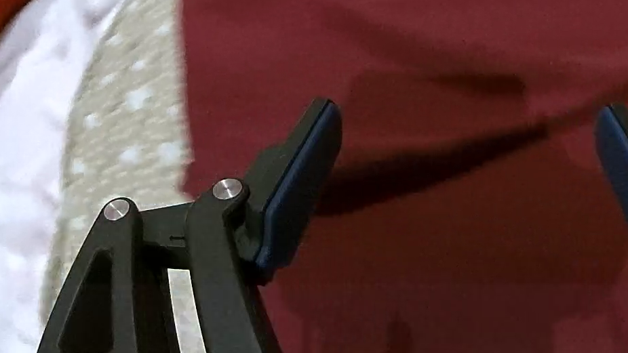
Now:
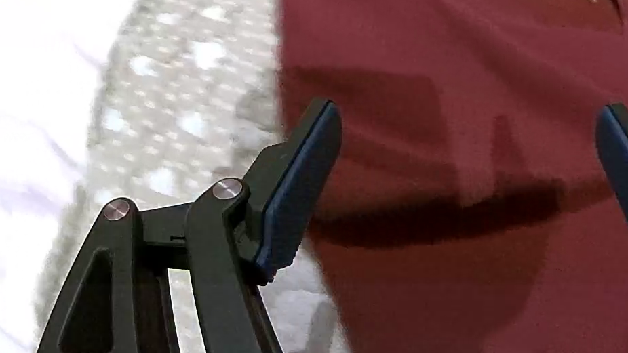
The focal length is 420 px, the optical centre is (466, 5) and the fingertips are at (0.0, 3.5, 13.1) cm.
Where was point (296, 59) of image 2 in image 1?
[198, 85]
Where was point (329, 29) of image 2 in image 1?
[224, 52]
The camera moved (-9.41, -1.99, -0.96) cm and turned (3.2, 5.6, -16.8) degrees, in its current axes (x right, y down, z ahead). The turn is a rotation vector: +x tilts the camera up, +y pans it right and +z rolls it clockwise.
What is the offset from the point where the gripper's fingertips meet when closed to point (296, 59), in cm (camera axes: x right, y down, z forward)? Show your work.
Match in image 1: (198, 85)
Lens distortion: too large to triangulate
Depth: about 17.5 cm
Right of the camera: about -7.6 cm
Down from the camera: about 2.4 cm
Offset = (right, down, depth) - fingertips = (-7.6, 2.4, 17.5) - (0.0, 3.5, 13.1) = (-7.6, -1.1, 4.4) cm
Between the fingers? no
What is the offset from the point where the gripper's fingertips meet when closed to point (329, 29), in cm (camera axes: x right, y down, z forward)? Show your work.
Match in image 1: (224, 52)
Lens distortion: too large to triangulate
Depth: about 19.5 cm
Right of the camera: about -6.7 cm
Down from the camera: about 1.1 cm
Offset = (right, down, depth) - fingertips = (-6.7, 1.1, 19.5) - (0.0, 3.5, 13.1) = (-6.7, -2.4, 6.4) cm
Between the fingers? no
